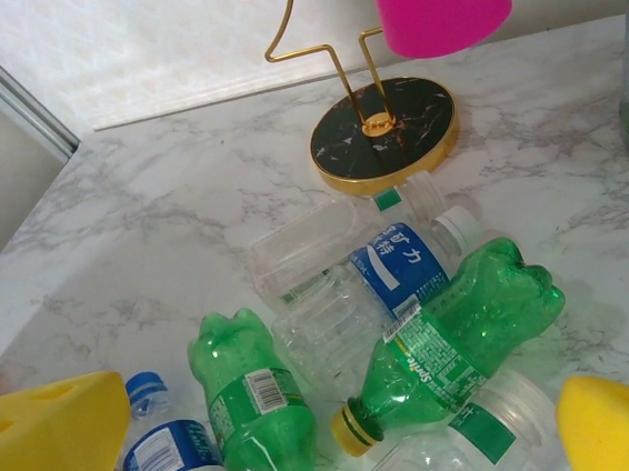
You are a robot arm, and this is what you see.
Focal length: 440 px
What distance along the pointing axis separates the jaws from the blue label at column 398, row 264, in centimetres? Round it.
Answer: 18
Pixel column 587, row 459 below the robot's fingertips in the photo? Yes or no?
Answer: Yes
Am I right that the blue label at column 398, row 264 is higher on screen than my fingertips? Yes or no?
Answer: Yes
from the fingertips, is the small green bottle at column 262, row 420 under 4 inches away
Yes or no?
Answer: No
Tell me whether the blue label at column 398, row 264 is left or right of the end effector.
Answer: right
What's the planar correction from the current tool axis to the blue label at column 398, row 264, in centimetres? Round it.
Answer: right 4, then down 7
